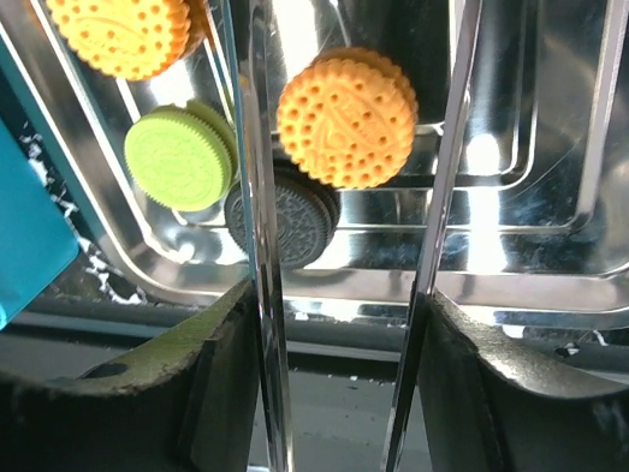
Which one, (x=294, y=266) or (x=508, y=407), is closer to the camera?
(x=508, y=407)

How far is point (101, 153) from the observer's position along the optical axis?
21.2cm

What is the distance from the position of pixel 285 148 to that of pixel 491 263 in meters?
0.10

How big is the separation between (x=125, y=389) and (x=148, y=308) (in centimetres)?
25.2

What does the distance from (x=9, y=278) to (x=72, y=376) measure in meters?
0.16

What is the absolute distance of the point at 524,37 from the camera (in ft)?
0.45

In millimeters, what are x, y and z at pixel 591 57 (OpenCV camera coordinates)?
(84, -54, 135)

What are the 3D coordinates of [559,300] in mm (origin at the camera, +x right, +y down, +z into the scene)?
(100, 26, 185)

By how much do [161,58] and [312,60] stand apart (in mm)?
52

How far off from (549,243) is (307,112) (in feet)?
0.35

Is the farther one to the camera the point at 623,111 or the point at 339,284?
the point at 339,284

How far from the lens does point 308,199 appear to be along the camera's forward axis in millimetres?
181

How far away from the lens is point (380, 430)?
28.7 centimetres

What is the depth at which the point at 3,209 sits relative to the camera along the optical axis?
8.60 inches

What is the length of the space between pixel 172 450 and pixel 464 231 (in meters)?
0.14

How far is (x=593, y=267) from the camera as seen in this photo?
17.9 centimetres

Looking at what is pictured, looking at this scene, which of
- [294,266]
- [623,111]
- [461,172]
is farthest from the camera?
[294,266]

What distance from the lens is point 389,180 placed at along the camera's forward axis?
181 mm

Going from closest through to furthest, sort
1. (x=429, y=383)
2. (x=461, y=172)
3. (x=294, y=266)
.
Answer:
(x=429, y=383)
(x=461, y=172)
(x=294, y=266)

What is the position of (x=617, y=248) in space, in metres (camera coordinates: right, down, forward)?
(0.115, 0.005, 0.171)

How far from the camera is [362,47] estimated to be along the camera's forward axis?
0.15 meters

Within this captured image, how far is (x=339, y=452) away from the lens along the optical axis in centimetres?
31.3
